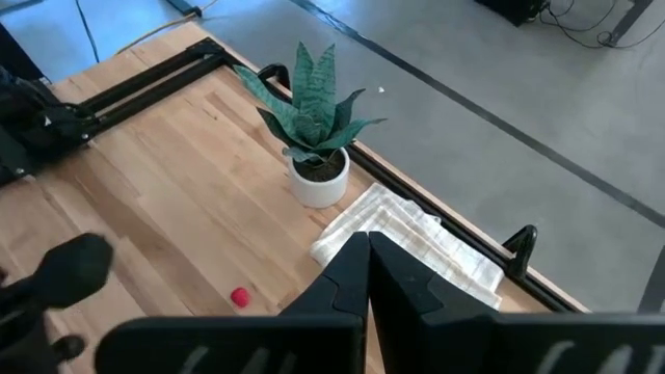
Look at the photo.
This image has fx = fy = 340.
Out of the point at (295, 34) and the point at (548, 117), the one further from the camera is the point at (295, 34).
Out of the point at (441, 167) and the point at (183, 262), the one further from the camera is the point at (441, 167).
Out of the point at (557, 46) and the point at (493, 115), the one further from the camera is the point at (557, 46).
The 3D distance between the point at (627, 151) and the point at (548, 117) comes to 1.4 ft.
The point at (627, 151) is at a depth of 6.1 ft.
